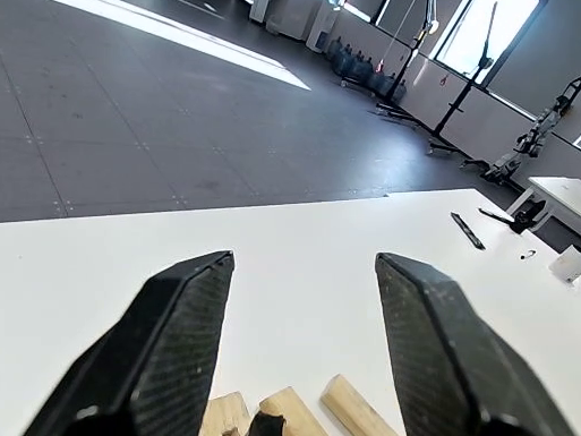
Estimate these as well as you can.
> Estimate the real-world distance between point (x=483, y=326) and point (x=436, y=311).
0.8 cm
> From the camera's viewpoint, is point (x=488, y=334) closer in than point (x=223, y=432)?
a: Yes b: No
a
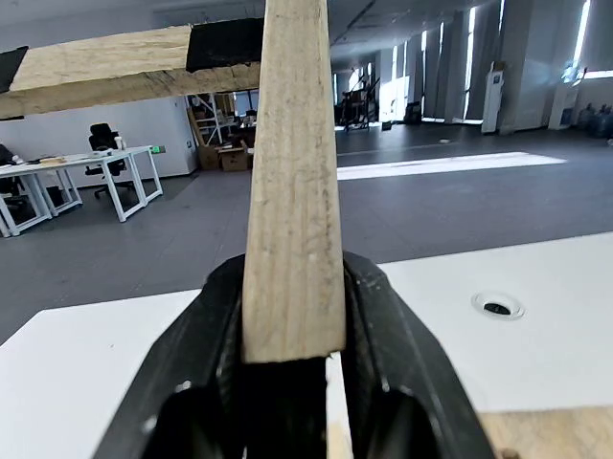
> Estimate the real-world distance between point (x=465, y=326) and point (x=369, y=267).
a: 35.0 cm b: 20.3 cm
a
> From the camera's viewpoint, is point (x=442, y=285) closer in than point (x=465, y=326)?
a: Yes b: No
b
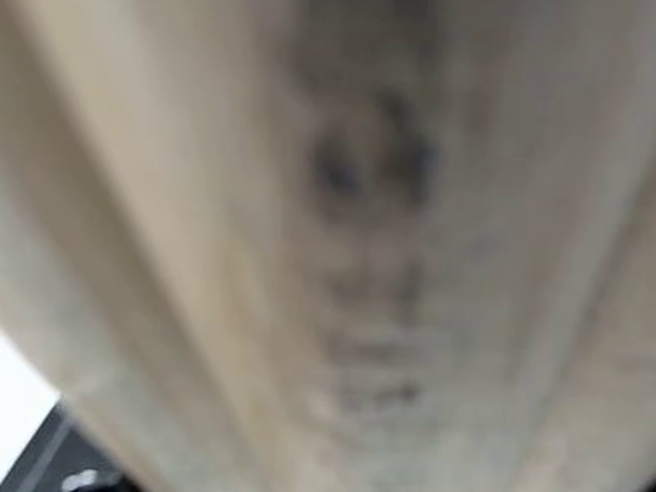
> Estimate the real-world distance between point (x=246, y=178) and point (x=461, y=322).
2.2 cm
